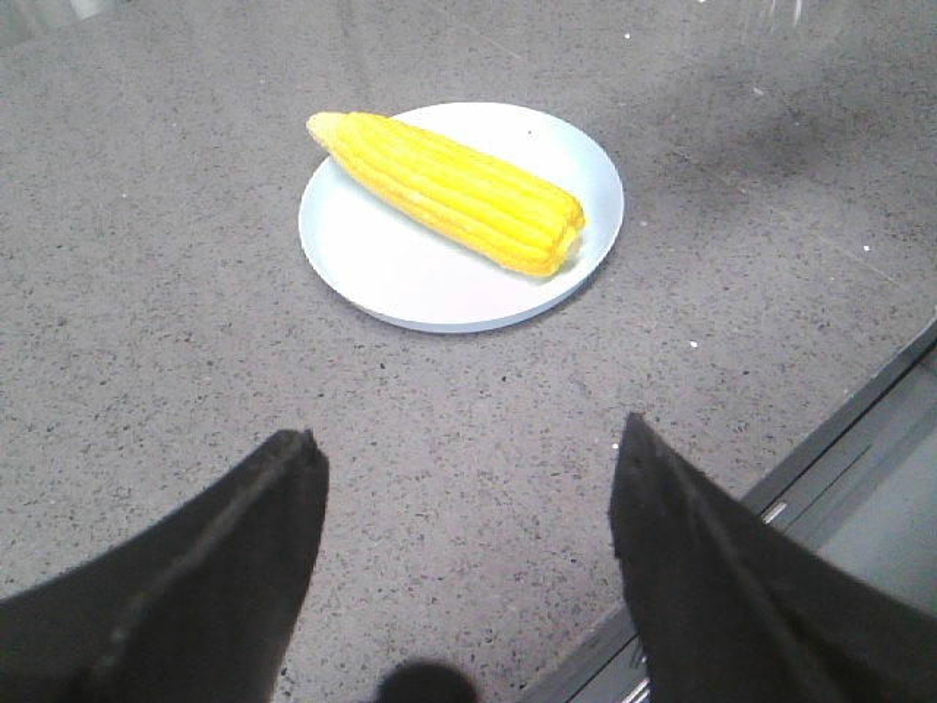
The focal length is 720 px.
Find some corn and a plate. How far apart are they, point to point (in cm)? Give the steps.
Corn: pixel (466, 194), depth ≈ 37.3 cm
Plate: pixel (396, 270), depth ≈ 39.5 cm
Gap in the image plane ≈ 5.4 cm
Depth gap = 39.5 - 37.3 = 2.2 cm
Total distance = sqrt(gap in the image plane^2 + depth gap^2) = sqrt(5.4^2 + 2.2^2) = 5.8 cm
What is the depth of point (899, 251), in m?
0.376
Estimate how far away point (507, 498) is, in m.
0.309
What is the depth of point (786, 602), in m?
0.071
